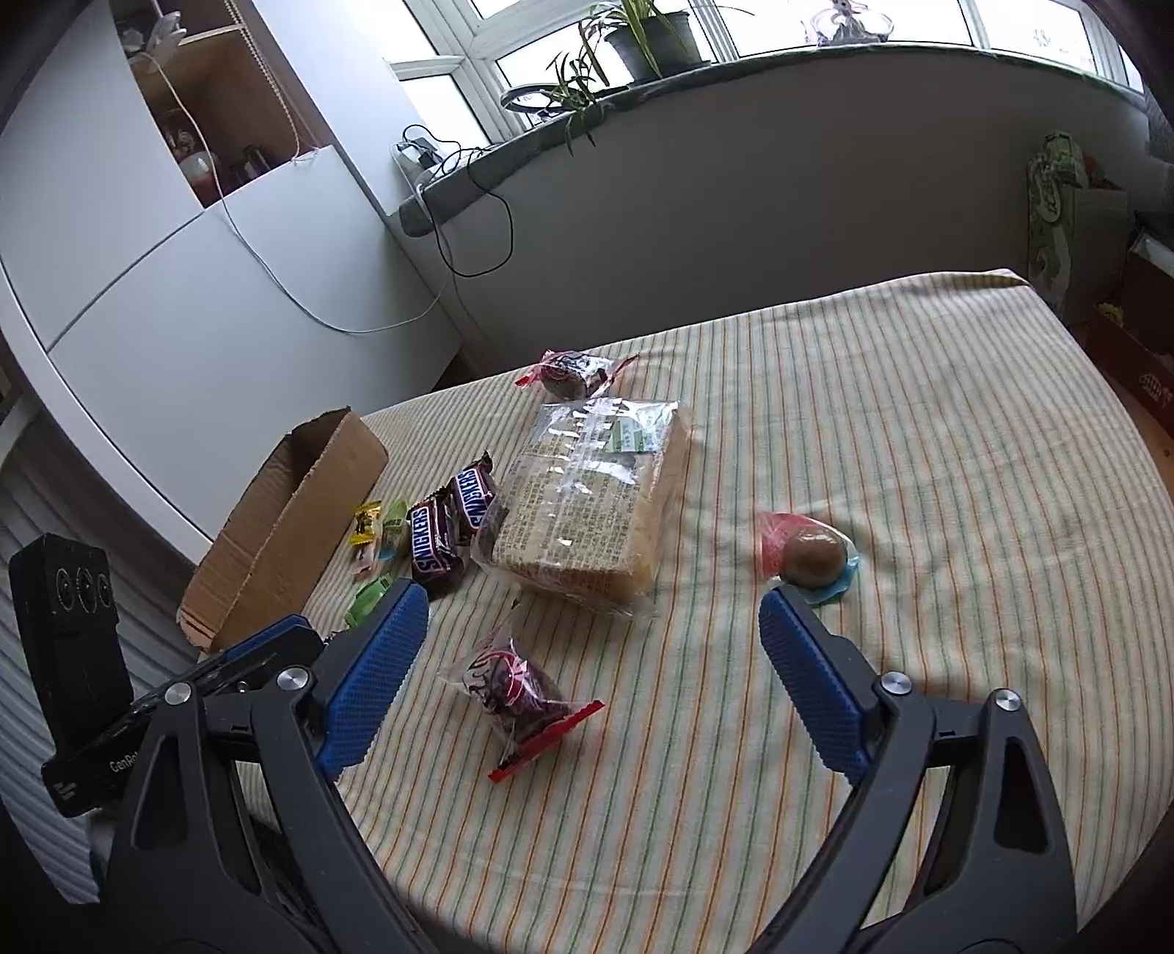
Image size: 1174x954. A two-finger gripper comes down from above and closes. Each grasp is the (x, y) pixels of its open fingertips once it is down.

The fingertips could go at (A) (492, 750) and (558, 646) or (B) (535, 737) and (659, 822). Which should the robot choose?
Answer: A

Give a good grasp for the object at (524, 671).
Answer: [[482, 764], [595, 664]]

